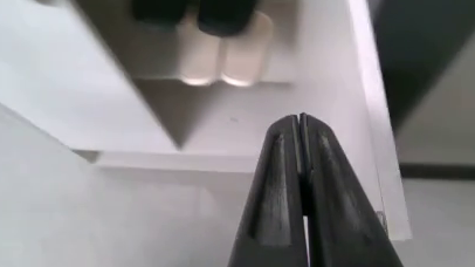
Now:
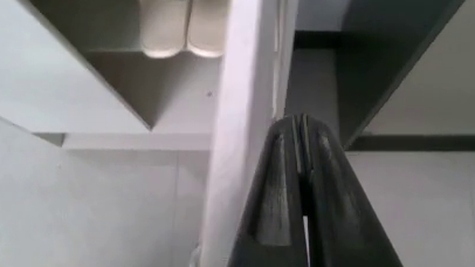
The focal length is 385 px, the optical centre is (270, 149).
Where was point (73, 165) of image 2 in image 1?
[103, 182]
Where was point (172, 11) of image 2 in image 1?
[209, 45]
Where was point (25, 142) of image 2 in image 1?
[61, 157]
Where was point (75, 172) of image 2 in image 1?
[105, 189]
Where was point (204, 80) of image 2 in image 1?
[232, 107]
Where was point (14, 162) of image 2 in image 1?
[50, 177]
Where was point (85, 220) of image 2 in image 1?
[112, 234]
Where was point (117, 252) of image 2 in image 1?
[140, 266]
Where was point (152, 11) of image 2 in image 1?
[191, 44]
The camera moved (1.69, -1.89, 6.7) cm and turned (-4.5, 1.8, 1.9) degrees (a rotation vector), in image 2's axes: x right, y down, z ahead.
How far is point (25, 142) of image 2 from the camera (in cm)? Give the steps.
Match in image 1: (61, 157)
Lens distortion: small
Without the rotation = (61, 157) rotated by (4.5, -1.8, -1.9) degrees = (45, 134)
Disparity in x = 45 - 25 = 20 px
Pixels from centre = 45 - 270 = -225 px
Depth = (focal length · move right - pixels from centre · move ahead) / disparity = (385 · 1.69 - (-225) · 6.7) / 20 = (650.65 - (-1507.5)) / 20 = 2158.15 / 20 = 107.9 cm
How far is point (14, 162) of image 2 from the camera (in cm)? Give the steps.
Match in image 1: (50, 177)
Lens distortion: small
Without the rotation = (50, 177) rotated by (4.5, -1.8, -1.9) degrees = (35, 155)
Disparity in x = 35 - 14 = 21 px
Pixels from centre = 35 - 270 = -235 px
Depth = (focal length · move right - pixels from centre · move ahead) / disparity = (385 · 1.69 - (-235) · 6.7) / 21 = (650.65 - (-1574.5)) / 21 = 2225.15 / 21 = 106.0 cm
